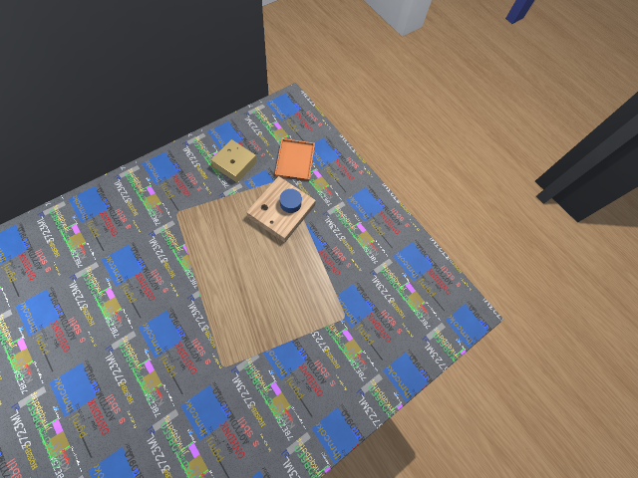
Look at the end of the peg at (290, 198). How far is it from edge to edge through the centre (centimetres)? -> 5.2
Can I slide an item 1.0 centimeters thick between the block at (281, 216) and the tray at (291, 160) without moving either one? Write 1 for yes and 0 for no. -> 1
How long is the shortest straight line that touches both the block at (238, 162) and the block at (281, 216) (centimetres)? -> 8.1
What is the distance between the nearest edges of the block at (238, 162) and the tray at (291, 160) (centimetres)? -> 5.3
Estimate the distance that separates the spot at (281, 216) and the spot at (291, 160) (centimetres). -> 17.9
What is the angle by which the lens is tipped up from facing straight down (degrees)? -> 23
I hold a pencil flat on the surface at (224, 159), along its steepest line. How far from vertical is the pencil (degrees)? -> 89
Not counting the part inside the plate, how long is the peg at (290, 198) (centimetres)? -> 2.5
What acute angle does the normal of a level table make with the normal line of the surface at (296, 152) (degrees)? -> 0
